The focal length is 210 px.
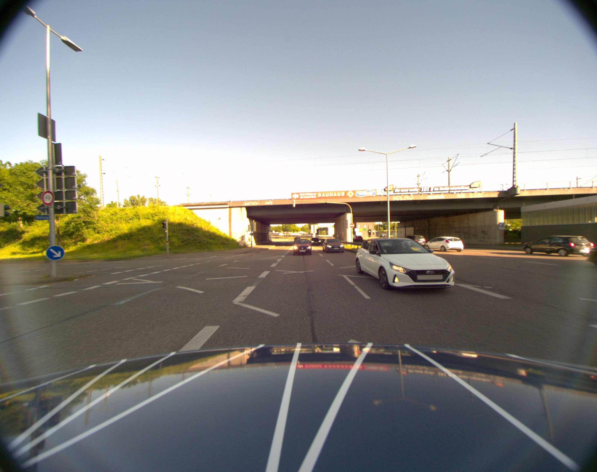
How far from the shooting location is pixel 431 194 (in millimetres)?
28162

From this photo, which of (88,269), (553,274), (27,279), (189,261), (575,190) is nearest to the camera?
(553,274)

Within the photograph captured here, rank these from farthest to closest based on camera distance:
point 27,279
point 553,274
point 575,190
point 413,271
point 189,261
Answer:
1. point 575,190
2. point 189,261
3. point 27,279
4. point 553,274
5. point 413,271

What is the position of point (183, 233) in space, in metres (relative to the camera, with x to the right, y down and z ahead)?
(-14.43, -0.56, 26.10)

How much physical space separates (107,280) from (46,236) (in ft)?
103

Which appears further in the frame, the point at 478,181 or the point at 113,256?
the point at 478,181

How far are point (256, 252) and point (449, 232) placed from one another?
33868 millimetres

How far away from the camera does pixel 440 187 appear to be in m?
27.8

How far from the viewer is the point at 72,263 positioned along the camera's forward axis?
1627 centimetres

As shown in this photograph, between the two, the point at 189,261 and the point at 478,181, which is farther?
the point at 478,181

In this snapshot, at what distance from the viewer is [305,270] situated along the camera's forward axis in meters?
10.3

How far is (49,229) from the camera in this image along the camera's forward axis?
95.4ft

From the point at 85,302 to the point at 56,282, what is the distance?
13.1ft

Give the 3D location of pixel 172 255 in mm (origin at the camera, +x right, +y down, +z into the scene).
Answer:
(-12652, 1691, 20822)

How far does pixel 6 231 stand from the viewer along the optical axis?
101 feet

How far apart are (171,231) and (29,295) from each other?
67.2 ft

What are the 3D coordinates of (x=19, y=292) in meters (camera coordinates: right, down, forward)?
(-9.46, 1.83, 7.07)

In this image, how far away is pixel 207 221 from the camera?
32362mm

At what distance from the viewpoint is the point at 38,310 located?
5.28 metres

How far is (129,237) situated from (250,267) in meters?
22.1

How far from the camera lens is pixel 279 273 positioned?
962 centimetres

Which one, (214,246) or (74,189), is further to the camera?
(214,246)

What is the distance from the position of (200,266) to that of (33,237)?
106 ft
